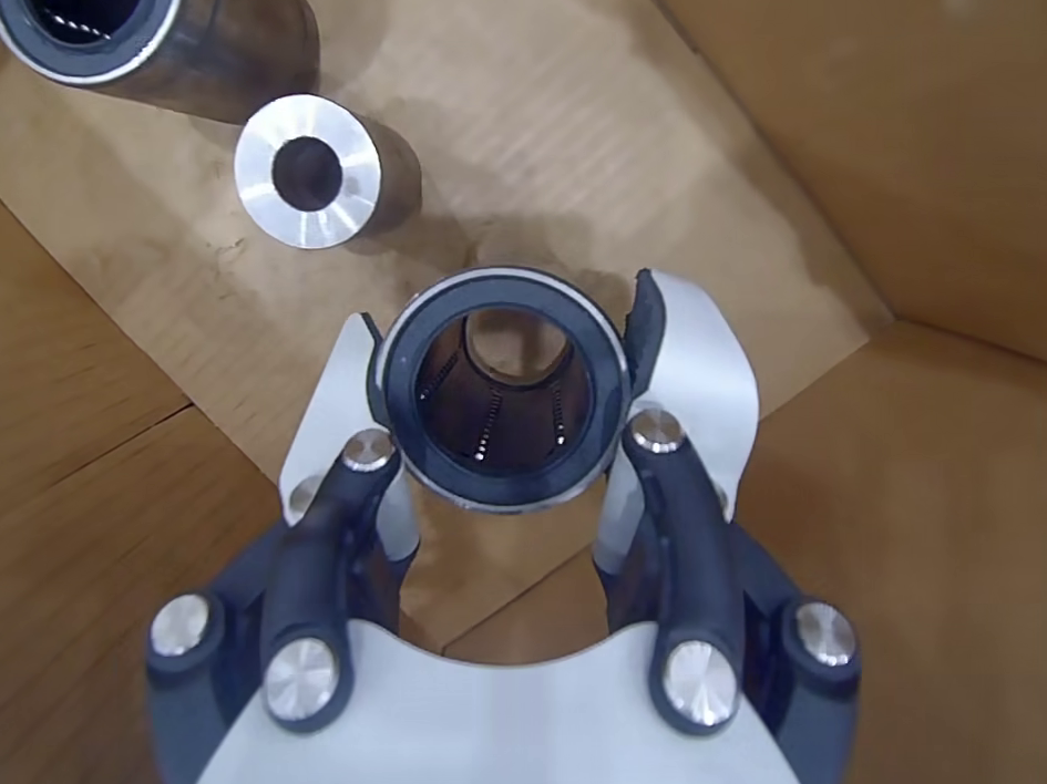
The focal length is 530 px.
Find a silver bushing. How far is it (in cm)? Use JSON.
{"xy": [307, 171], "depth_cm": 13.6}
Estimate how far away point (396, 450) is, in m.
0.088
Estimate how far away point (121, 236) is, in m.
0.187
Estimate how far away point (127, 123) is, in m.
0.178
